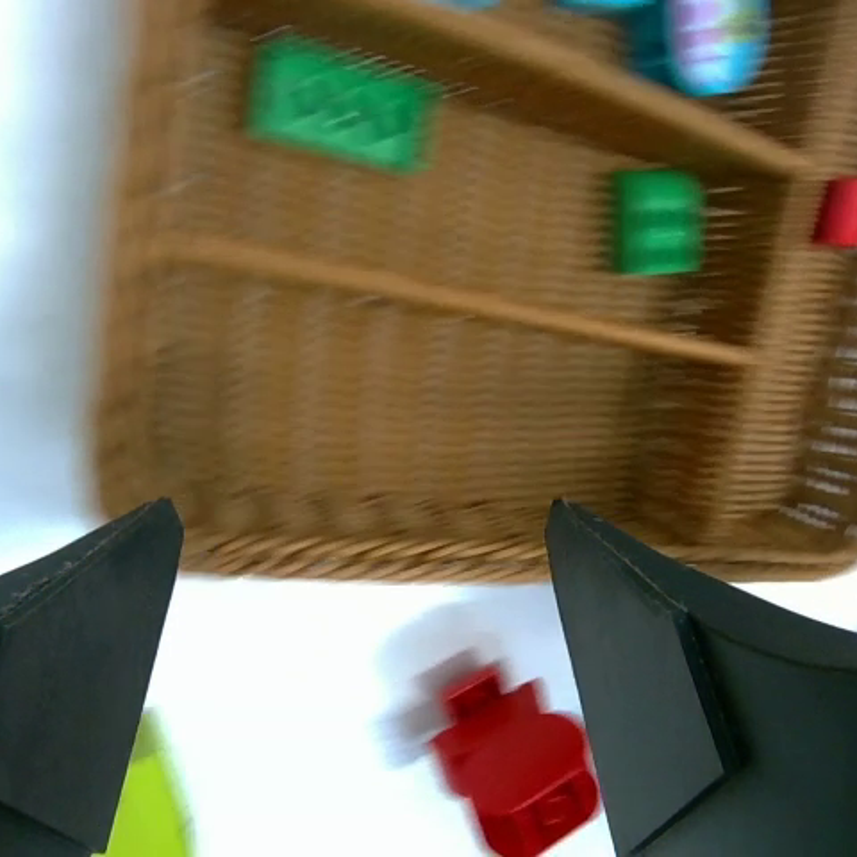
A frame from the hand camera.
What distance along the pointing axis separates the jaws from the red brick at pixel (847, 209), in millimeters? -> 212mm
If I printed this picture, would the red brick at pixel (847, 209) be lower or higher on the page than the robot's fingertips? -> Higher
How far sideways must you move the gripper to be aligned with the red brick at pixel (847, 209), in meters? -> Right 0.227m
